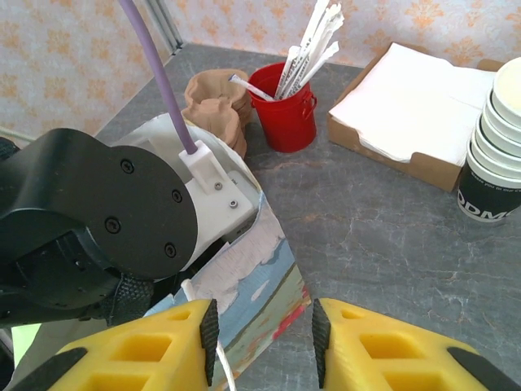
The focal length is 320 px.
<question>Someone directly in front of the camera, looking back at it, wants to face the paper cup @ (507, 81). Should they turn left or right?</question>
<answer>Left</answer>
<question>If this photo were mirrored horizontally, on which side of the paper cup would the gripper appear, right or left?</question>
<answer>Right</answer>
